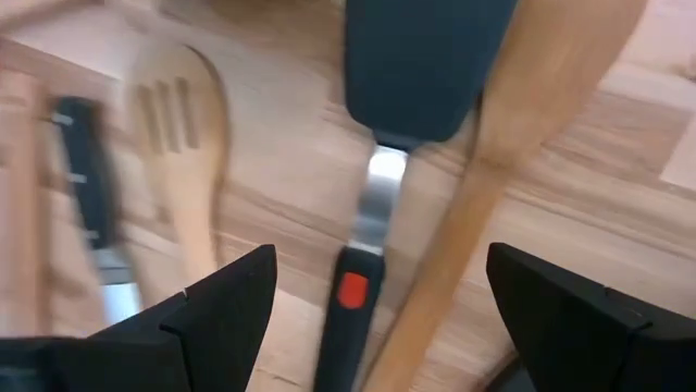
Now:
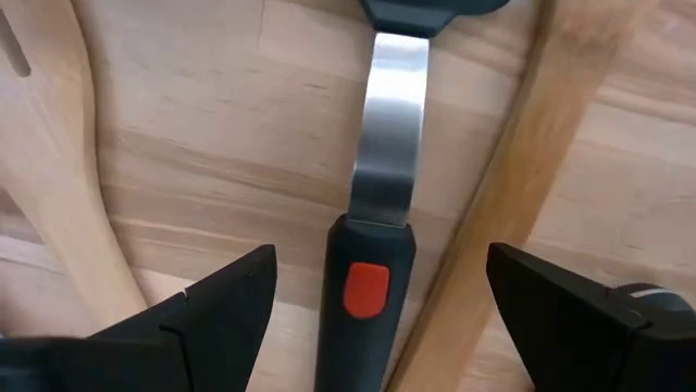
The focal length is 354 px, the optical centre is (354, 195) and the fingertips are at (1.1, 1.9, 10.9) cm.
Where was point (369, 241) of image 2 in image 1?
[358, 261]
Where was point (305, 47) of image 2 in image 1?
[341, 149]
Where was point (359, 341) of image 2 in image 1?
[346, 325]
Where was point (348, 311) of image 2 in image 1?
[341, 304]
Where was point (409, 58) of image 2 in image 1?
[393, 160]
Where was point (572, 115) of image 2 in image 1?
[489, 203]
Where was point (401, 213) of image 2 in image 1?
[379, 247]
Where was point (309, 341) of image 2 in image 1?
[317, 331]
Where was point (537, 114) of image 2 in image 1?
[468, 200]
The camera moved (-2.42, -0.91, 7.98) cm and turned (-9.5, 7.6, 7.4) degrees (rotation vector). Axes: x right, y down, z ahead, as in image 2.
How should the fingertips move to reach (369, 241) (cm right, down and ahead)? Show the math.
In image 1: (358, 261)
Lens distortion: small
Corrected for the turn = (358, 261) rotated by (9.5, -7.6, -7.4) degrees = (316, 204)
Disparity in x = 316 - 369 = -53 px
Pixels from centre = 316 - 354 = -38 px
Depth = (focal length · move right - pixels from centre · move ahead) / disparity = (354 · (-2.42) - (-38) · 7.98) / (-53) = (-856.68 - (-303.24)) / (-53) = -553.44 / (-53) = 10.4 cm
Right of the camera = (x - centre x) · depth / focal length = (369 - 354) · 10.4 / 354 = 0.4 cm
Down from the camera = (y - centre y) · depth / focal length = (241 - 195) · 10.4 / 354 = 1.4 cm
Offset = (right, down, depth) - fingertips = (0.4, 1.4, 10.4) - (1.1, 1.9, 10.9) = (-0.7, -0.5, -0.5) cm
Is that point where the fingertips would close? yes
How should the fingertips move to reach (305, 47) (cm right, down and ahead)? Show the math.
In image 1: (341, 149)
Lens distortion: small
Corrected for the turn = (341, 149) rotated by (9.5, -7.6, -7.4) degrees = (282, 92)
Disparity in y = 92 - 47 = 45 px
Pixels from centre = 92 - 195 = -103 px
Depth = (focal length · move down - pixels from centre · move ahead) / disparity = (354 · (-0.91) - (-103) · 7.98) / 45 = (-322.14 - (-821.94)) / 45 = 499.8 / 45 = 11.1 cm
Right of the camera = (x - centre x) · depth / focal length = (305 - 354) · 11.1 / 354 = -1.5 cm
Down from the camera = (y - centre y) · depth / focal length = (47 - 195) · 11.1 / 354 = -4.6 cm
Offset = (right, down, depth) - fingertips = (-1.5, -4.6, 11.1) - (1.1, 1.9, 10.9) = (-2.6, -6.5, 0.2) cm
Is that point where the fingertips would close? no
